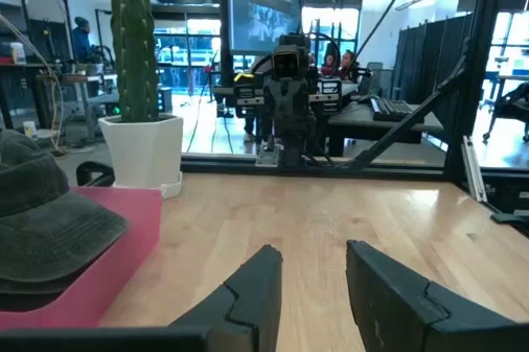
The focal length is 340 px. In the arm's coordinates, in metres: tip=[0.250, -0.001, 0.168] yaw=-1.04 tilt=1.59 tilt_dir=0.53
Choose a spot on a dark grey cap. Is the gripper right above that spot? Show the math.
Dark grey cap: at (27, 231)
Going straight down, the gripper lands: below the picture
Error right in the picture ~ -0.232 m
Error up in the picture ~ 0.171 m
Picture right, in the arm's axes = (cos(yaw), sin(yaw)) = (cos(-1.04), sin(-1.04)) = (0.506, -0.862)
Picture up, in the arm's axes = (-sin(yaw), cos(yaw)) = (0.862, 0.506)
Move = error right * picture right + error up * picture up = -0.232 * (0.506, -0.862) + 0.171 * (0.862, 0.506) = (0.030, 0.287) m
Target = tip + move = (0.250, -0.001) + (0.030, 0.287) = (0.280, 0.286) m
Length of the move = sqrt(0.030**2 + 0.287**2) = 0.289 m
Lined up (within 0.02 m)? 0.289 >= 0.02, so no
